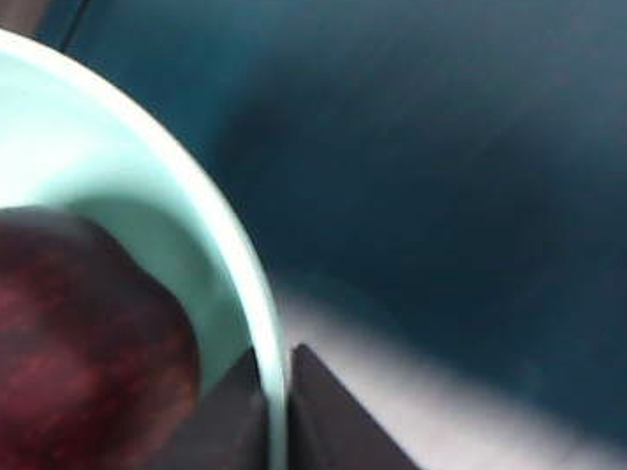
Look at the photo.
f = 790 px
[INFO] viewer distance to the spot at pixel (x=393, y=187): 25.1 cm
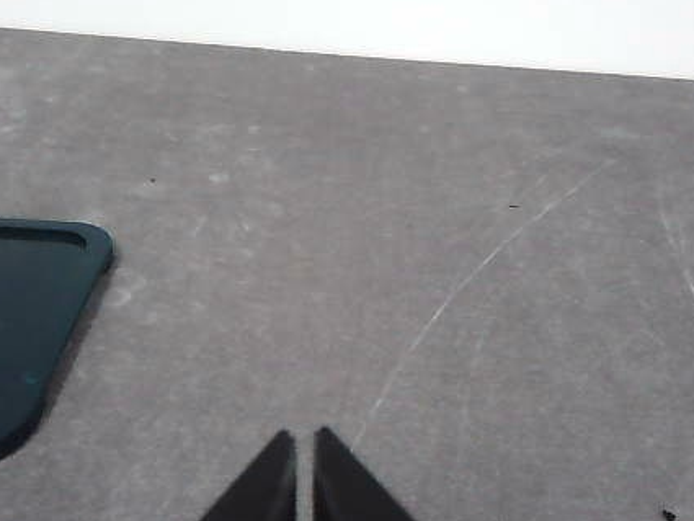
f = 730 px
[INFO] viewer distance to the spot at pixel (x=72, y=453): 25.7 cm
